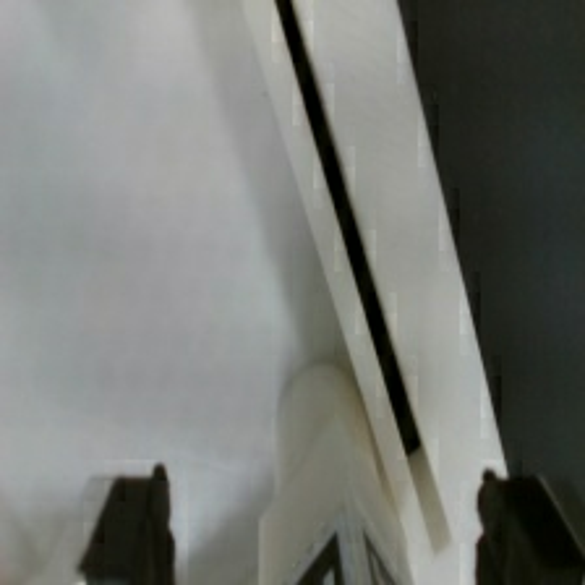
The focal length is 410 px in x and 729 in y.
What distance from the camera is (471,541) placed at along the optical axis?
0.130m

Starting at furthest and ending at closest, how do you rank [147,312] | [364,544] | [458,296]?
[147,312] → [458,296] → [364,544]

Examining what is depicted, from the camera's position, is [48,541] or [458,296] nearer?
[458,296]

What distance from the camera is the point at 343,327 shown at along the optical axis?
0.114 metres

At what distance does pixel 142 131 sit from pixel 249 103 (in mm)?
32

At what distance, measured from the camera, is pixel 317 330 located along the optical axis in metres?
0.139

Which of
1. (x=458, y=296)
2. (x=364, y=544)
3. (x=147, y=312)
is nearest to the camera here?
(x=364, y=544)

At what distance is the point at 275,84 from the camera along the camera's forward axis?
0.323ft

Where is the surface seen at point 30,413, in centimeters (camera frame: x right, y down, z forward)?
(-8.9, 2.4, 13.9)

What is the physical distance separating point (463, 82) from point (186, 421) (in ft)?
0.361

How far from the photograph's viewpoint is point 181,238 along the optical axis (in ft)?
0.424

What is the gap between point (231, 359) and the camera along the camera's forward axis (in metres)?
0.139

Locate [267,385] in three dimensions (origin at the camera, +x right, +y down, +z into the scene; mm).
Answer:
(-10, 19, 142)

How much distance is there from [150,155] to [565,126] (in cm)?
13.1

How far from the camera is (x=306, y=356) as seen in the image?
0.460 feet

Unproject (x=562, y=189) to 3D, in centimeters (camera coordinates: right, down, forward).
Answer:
(8.9, -1.8, 13.8)

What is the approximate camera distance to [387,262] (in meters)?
0.109

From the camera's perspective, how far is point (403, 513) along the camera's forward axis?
0.415ft

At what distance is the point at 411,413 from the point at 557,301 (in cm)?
6.6

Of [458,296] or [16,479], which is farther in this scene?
[16,479]

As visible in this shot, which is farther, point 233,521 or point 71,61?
point 233,521

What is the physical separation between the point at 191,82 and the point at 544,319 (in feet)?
0.422
